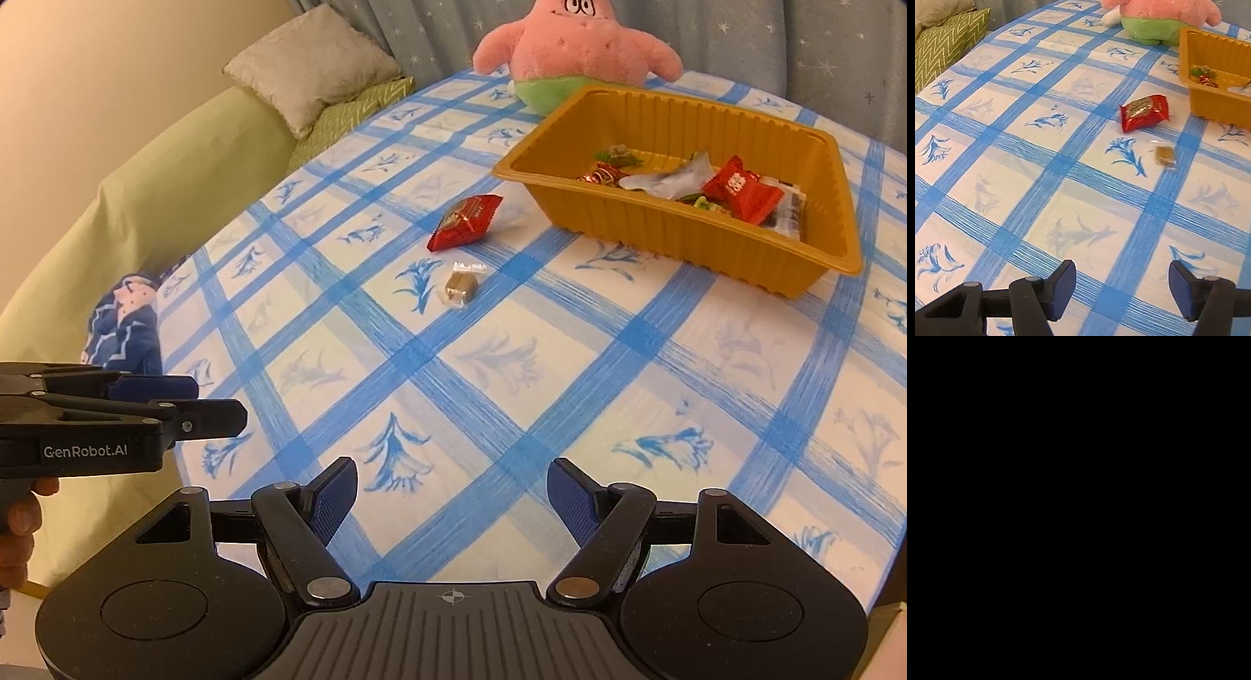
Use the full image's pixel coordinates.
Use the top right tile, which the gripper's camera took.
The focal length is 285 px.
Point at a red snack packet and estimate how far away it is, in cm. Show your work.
Position in the image: (1143, 112)
Endpoints: (1120, 120), (1168, 105)
Apparent size = √((1168 − 1120)² + (120 − 105)²) = 50 px
Physical size ≈ 6.5 cm
Depth = focal length × physical size ÷ apparent size = 285 × 6.5 ÷ 50 = 37.0 cm
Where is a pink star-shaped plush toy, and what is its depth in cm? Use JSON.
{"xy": [1161, 6], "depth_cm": 41.4}
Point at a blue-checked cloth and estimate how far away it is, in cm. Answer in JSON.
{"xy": [1062, 200], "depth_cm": 29.6}
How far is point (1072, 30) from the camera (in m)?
0.528
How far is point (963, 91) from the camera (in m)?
0.395
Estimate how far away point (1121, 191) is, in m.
0.307
